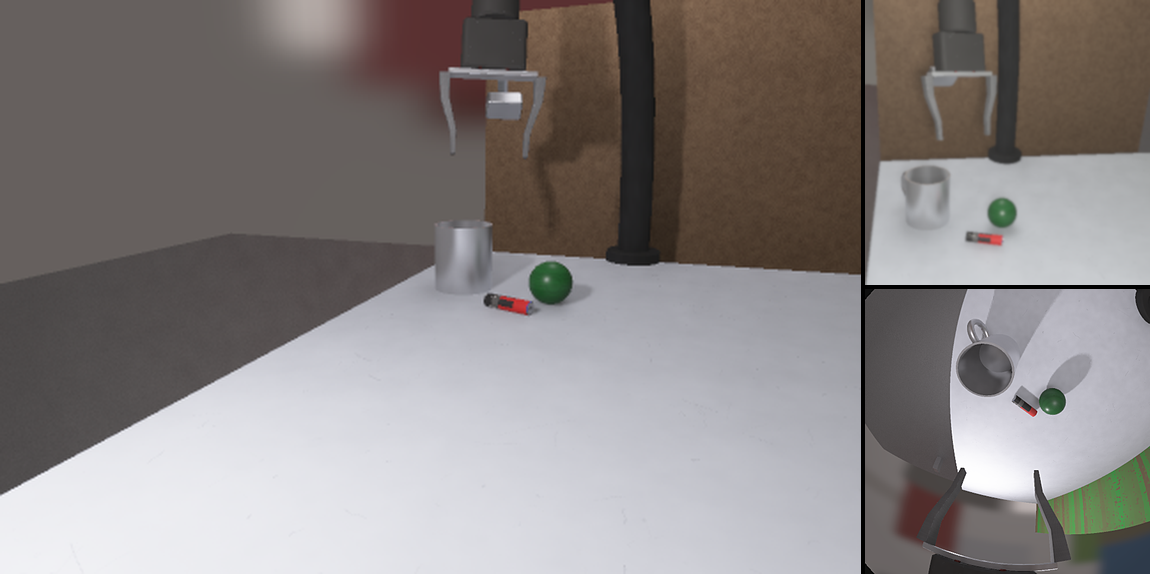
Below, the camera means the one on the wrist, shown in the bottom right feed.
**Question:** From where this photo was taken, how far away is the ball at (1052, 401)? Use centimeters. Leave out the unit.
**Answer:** 22

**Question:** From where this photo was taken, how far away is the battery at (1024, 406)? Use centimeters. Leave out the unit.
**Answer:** 28

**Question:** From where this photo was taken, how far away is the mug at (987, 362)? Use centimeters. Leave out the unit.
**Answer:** 23

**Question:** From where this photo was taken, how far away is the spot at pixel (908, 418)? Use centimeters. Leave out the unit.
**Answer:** 174

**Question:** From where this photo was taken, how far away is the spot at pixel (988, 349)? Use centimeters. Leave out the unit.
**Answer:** 21

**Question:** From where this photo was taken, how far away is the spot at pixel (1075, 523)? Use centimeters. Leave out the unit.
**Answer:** 62

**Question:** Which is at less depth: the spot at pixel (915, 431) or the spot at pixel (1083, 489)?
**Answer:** spot at pixel (1083, 489)

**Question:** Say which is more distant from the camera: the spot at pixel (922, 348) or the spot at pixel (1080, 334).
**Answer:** spot at pixel (922, 348)

